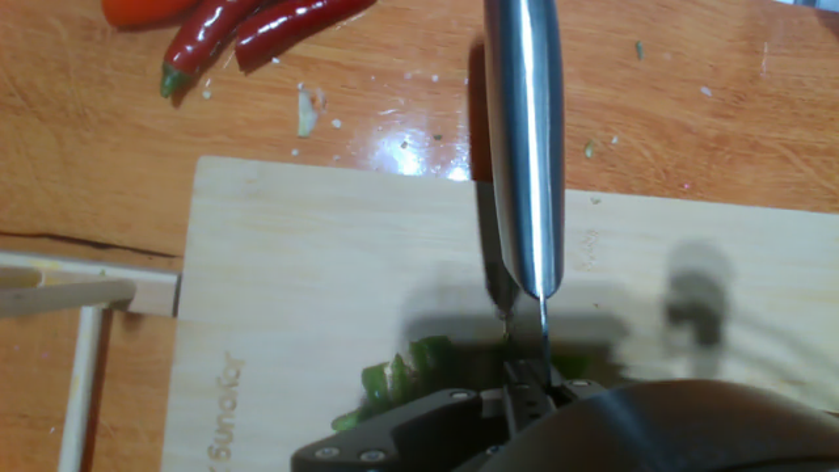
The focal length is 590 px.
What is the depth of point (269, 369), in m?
0.257
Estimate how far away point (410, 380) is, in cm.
25.7
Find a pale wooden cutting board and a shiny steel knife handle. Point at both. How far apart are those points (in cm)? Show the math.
Pale wooden cutting board: pixel (333, 268), depth ~ 25.9 cm
Shiny steel knife handle: pixel (526, 104), depth ~ 17.4 cm
Offset across the image ~ 8.7 cm
Depth offset = 25.9 - 17.4 = 8.5 cm
Total distance = sqrt(offset across the image**2 + depth offset**2) = sqrt(8.7**2 + 8.5**2) = 12.2 cm
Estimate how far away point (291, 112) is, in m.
0.281
